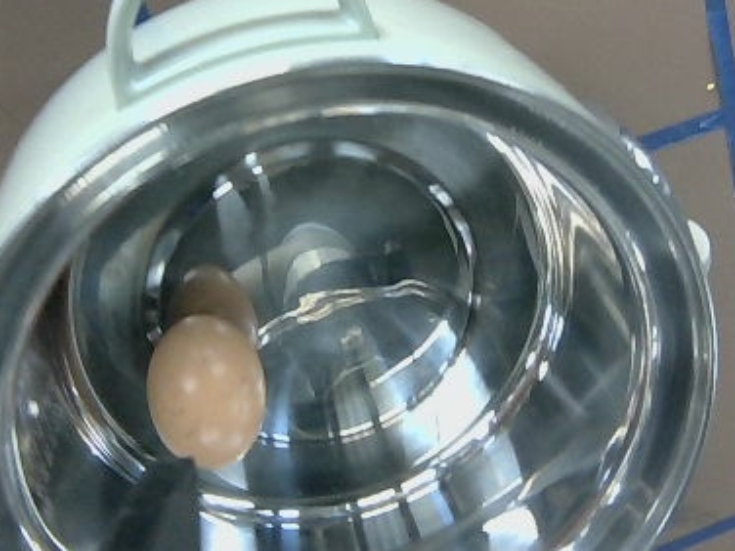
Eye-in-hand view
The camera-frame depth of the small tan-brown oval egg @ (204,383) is 12 inches.
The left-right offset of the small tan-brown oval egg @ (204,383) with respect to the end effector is 3 inches to the left.
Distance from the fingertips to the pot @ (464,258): 8 inches.
